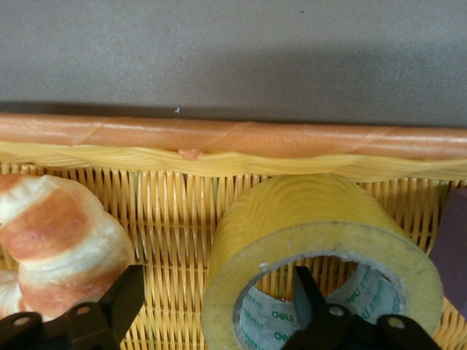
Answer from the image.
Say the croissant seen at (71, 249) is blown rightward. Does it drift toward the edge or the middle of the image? the middle
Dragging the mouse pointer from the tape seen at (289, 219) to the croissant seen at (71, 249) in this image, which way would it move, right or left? left
